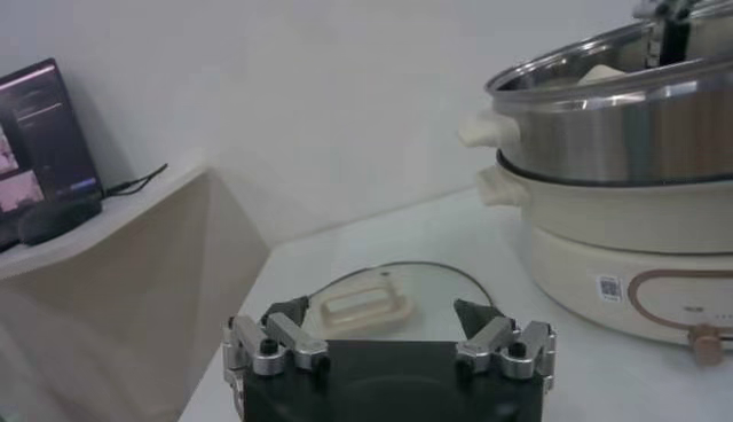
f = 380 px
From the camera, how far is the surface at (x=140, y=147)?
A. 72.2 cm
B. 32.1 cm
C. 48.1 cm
A
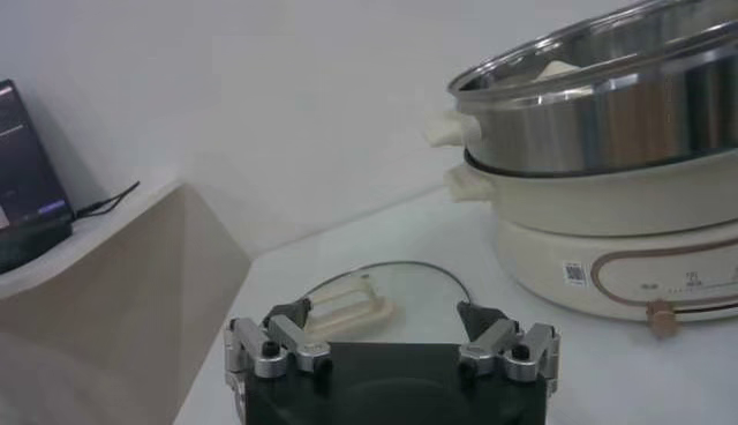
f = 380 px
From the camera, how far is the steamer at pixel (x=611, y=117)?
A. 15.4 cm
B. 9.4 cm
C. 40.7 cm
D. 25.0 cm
D
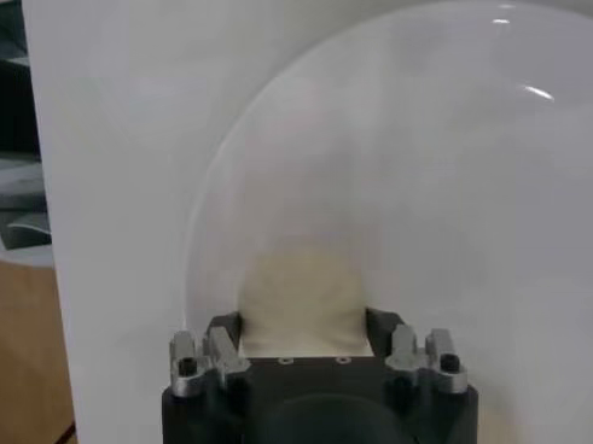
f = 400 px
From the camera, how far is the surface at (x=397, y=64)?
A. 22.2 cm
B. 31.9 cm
A
